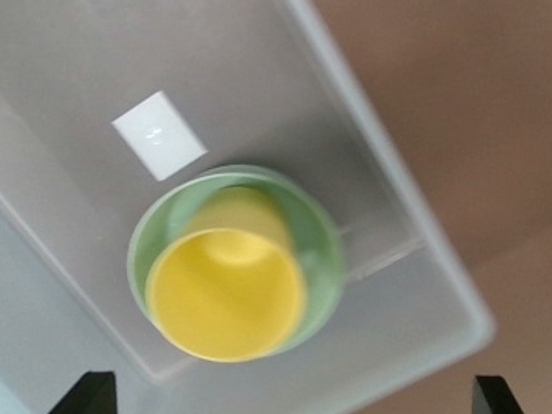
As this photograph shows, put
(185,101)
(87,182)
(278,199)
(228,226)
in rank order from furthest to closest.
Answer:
(87,182) > (185,101) > (278,199) > (228,226)

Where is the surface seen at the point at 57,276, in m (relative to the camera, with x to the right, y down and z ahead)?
(-0.138, 0.043, 0.404)

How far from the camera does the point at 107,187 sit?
380 millimetres

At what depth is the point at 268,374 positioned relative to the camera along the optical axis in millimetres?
390

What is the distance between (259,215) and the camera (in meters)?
0.31

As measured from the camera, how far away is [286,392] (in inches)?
14.46

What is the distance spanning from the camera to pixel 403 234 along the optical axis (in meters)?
0.39

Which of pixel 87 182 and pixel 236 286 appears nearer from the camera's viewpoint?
pixel 236 286

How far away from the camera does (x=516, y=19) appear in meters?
0.33

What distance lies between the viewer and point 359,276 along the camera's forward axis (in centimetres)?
40.2

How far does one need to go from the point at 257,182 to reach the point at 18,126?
148 mm

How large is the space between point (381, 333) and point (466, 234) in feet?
0.29

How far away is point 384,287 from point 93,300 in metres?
0.19

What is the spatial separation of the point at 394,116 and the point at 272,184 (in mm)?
88

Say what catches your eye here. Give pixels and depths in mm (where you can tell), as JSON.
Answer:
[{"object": "cup", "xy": [223, 294], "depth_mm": 341}, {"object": "clear bin", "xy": [35, 69]}, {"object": "small white label", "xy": [160, 135], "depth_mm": 365}]

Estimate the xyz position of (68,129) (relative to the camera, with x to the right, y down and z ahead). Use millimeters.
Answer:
(-121, -46, 365)

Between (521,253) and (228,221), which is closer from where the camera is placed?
(228,221)

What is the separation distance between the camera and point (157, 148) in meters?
0.37
